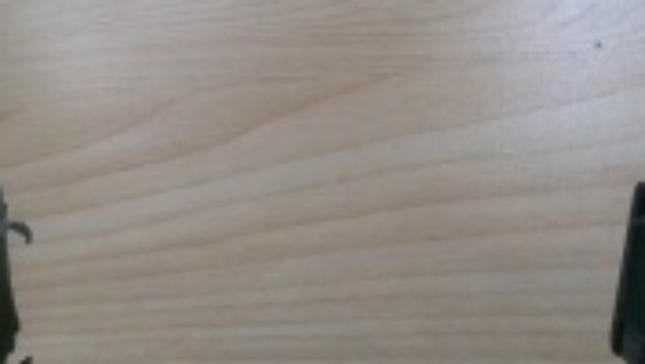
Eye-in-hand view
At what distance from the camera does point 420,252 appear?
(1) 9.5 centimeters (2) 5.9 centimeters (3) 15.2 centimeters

(3) 15.2 centimeters

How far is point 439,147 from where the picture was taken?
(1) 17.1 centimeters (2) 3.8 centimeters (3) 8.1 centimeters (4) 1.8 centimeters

(1) 17.1 centimeters

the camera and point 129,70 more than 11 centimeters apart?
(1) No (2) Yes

(2) Yes

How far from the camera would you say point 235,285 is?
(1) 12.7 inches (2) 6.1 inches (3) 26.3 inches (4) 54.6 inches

(2) 6.1 inches

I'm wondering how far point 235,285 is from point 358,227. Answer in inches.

1.1 inches

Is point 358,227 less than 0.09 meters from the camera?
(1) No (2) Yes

(1) No

